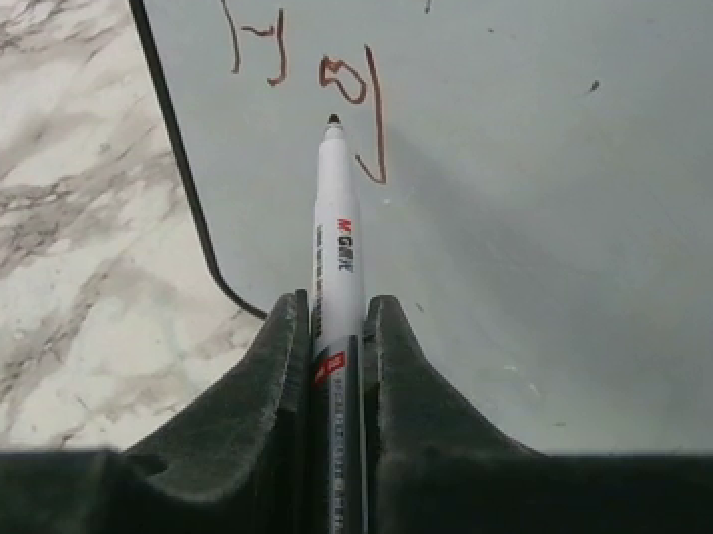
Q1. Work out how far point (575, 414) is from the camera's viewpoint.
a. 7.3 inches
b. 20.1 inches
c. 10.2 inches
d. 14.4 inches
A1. c

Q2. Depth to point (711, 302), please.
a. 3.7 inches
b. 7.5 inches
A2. b

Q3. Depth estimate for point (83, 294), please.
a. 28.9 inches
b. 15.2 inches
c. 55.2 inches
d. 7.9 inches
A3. b

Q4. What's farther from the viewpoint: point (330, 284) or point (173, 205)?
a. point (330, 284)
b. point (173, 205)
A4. b

